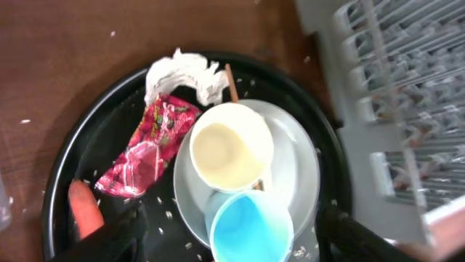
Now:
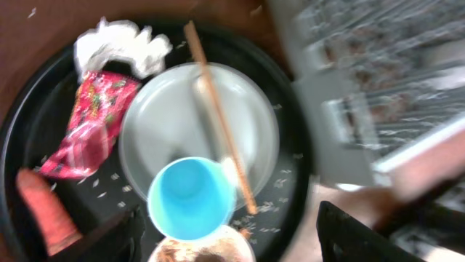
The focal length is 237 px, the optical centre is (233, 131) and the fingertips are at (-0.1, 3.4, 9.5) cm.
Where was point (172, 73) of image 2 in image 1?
[229, 105]
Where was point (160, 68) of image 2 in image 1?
[220, 98]
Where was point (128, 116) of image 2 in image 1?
[184, 142]
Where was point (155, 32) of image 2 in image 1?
[221, 66]
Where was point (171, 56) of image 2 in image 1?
[230, 89]
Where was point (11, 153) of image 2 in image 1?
[68, 162]
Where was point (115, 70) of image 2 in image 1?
[180, 96]
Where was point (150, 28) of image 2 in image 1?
[218, 63]
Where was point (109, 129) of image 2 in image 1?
[163, 150]
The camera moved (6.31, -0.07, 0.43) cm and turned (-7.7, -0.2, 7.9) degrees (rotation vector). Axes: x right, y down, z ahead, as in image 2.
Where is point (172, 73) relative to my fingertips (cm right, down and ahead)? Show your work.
In image 1: (229, 105)
Lens distortion: small
With the camera's turn undone = (229, 105) rotated by (7.7, 0.2, -7.9) degrees = (224, 73)
Parallax in x = 224 − 172 = 52 px
Pixels from centre = 224 − 233 = -9 px
Depth = (focal length × move right − pixels from centre × move ahead) ÷ parallax = (237 × 6.31 − (-9) × 0.43) ÷ 52 = (1495.47 − (-3.87)) ÷ 52 = 1499.34 ÷ 52 = 28.8 cm
Right of the camera = (x − centre x) × depth ÷ focal length = (172 − 233) × 28.8 ÷ 237 = -7.4 cm
Down from the camera = (y − centre y) × depth ÷ focal length = (73 − 131) × 28.8 ÷ 237 = -7.0 cm
From the fingertips = (right, down, depth) − fingertips = (-7.4, -7.0, 28.8) − (-0.1, 3.4, 9.5) = (-7.3, -10.4, 19.3) cm
Would the fingertips close on that exact spot? no
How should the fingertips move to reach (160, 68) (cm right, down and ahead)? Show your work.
In image 1: (220, 98)
Lens distortion: small
With the camera's turn undone = (220, 98) rotated by (7.7, 0.2, -7.9) degrees = (214, 67)
Parallax in x = 214 − 160 = 54 px
Pixels from centre = 214 − 233 = -19 px
Depth = (focal length × move right − pixels from centre × move ahead) ÷ parallax = (237 × 6.31 − (-19) × 0.43) ÷ 54 = (1495.47 − (-8.17)) ÷ 54 = 1503.64 ÷ 54 = 27.8 cm
Right of the camera = (x − centre x) × depth ÷ focal length = (160 − 233) × 27.8 ÷ 237 = -8.6 cm
Down from the camera = (y − centre y) × depth ÷ focal length = (68 − 131) × 27.8 ÷ 237 = -7.4 cm
From the fingertips = (right, down, depth) − fingertips = (-8.6, -7.4, 27.8) − (-0.1, 3.4, 9.5) = (-8.5, -10.8, 18.3) cm
Would the fingertips close on that exact spot? no
